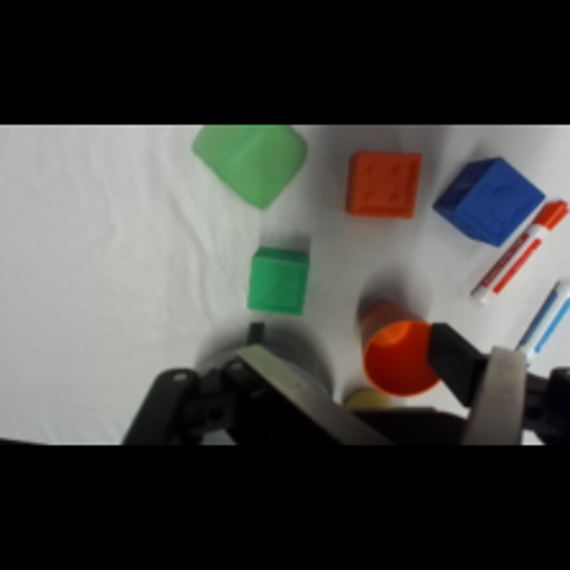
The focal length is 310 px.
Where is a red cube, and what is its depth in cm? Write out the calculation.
Location: (385, 184)
Edges: (350, 183), (416, 186)
Size in the image = √((416 − 350)² + (186 − 183)²) = 66 px
Actual size ≈ 5.8 cm
Depth = focal length × actual size ÷ size in the image = 310 × 5.8 ÷ 66 = 27.2 cm
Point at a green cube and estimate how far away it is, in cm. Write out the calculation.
Location: (278, 281)
Edges: (250, 276), (305, 282)
Size in the image = √((305 − 250)² + (282 − 276)²) = 55 px
Actual size ≈ 5.5 cm
Depth = focal length × actual size ÷ size in the image = 310 × 5.5 ÷ 55 = 31.0 cm
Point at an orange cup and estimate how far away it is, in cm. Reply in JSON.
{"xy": [398, 354], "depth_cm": 35.9}
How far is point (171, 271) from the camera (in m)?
0.36
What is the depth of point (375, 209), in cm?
28.2
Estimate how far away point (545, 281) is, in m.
0.34
